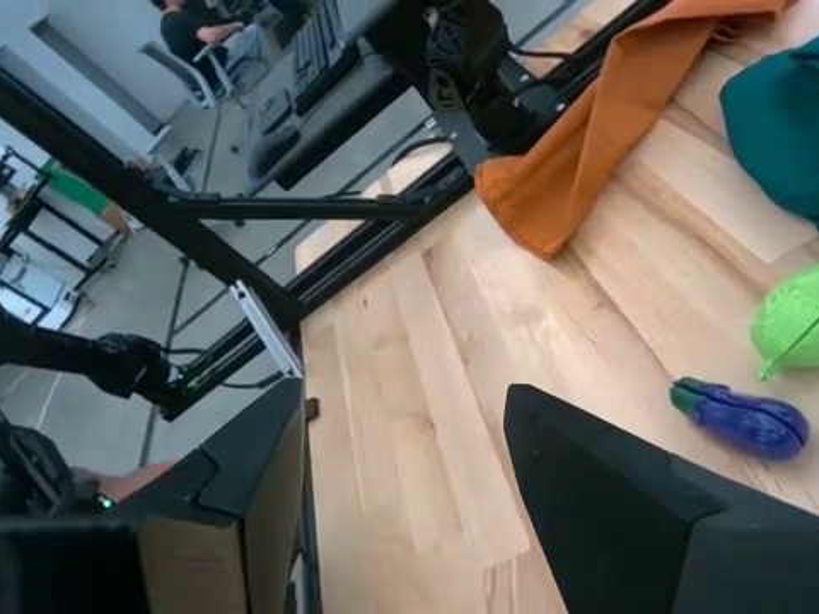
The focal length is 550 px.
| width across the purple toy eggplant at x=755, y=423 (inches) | 1.2 |
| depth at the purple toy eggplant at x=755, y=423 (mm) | 306 |
